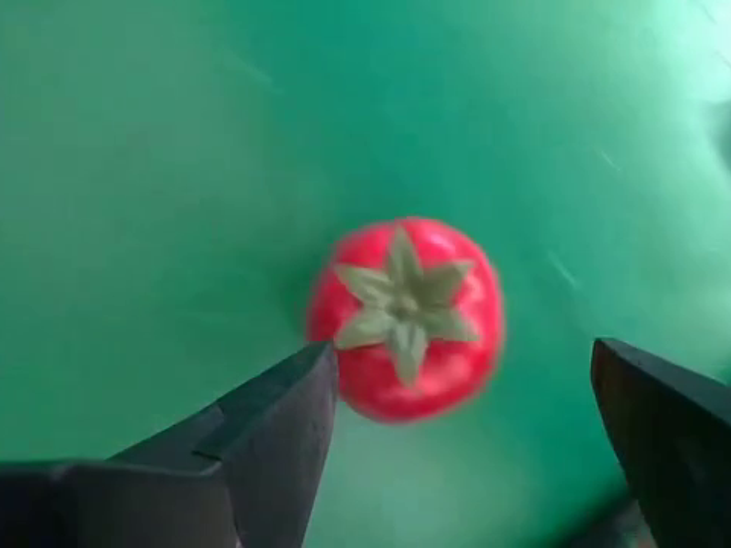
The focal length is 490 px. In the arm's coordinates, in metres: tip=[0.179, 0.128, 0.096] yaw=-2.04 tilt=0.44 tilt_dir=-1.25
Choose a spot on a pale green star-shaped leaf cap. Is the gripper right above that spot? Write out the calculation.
Pale green star-shaped leaf cap: pixel (407, 317)
Where the gripper would land: (435, 333)
Offset right in the picture ~ -0.007 m
Offset up in the picture ~ 0.004 m
Picture right, in the arm's axes = (cos(yaw), sin(yaw)) = (cos(-2.04), sin(-2.04)) = (-0.452, -0.892)
Picture up, in the arm's axes = (-sin(yaw), cos(yaw)) = (0.892, -0.452)
Move = offset right * picture right + offset up * picture up = -0.007 * (-0.452, -0.892) + 0.004 * (0.892, -0.452) = (0.007, 0.004) m
Target = tip + move = (0.179, 0.128) + (0.007, 0.004) = (0.186, 0.132) m
Length of the move = sqrt(0.007**2 + 0.004**2) = 0.008 m
Lined up (within 0.02 m)? 0.008 < 0.02, so yes
